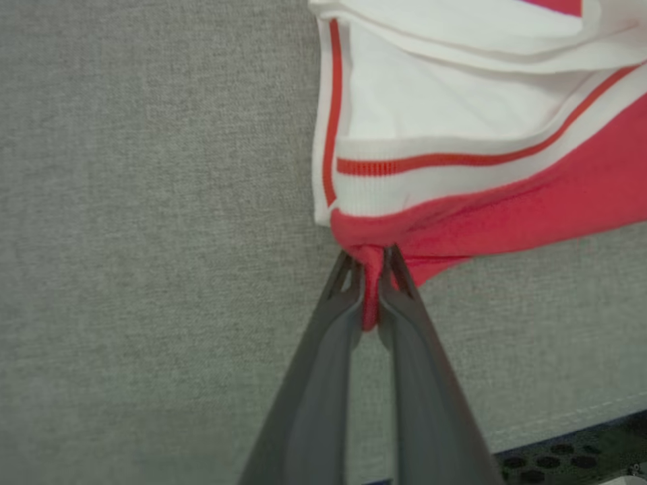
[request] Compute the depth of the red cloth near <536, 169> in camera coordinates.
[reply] Close to 11 centimeters.
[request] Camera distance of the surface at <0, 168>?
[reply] Estimated at 13 centimeters.
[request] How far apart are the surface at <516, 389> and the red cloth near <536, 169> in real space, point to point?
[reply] I'd say 8 centimeters.
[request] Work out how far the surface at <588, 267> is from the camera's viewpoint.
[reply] Somewhere near 12 centimeters.
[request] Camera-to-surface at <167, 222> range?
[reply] Estimated at 12 centimeters.
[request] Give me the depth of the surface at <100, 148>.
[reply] I'd estimate 13 centimeters.
